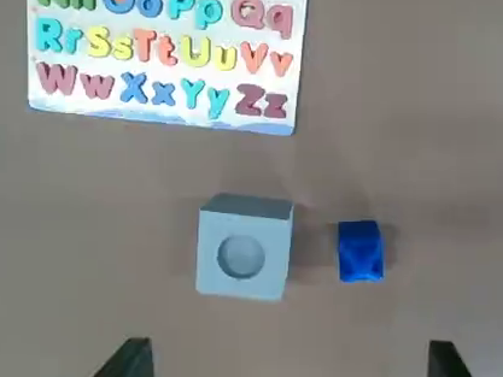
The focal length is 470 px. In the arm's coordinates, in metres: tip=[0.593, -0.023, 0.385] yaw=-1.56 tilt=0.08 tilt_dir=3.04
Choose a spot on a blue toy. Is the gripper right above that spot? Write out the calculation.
Blue toy: at (360, 240)
Going straight down, the gripper lands at: (319, 172)
Gap right in the image ≈ 0.044 m
Gap up in the image ≈ -0.063 m
Image right, in the arm's axes = (cos(yaw), sin(yaw)) = (cos(-1.56), sin(-1.56)) = (0.011, -1.000)
Image up, in the arm's axes = (-sin(yaw), cos(yaw)) = (1.000, 0.011)
Move = gap right * image right + gap up * image up = 0.044 * (0.011, -1.000) + (-0.063) * (1.000, 0.011) = (-0.063, -0.045) m
New position = tip + move = (0.593, -0.023) + (-0.063, -0.045) = (0.530, -0.068) m
Distance to move = sqrt((-0.063)^2 + (-0.045)^2) = 0.077 m
Lined up (within 0.02 m)? 0.077 >= 0.02, so no
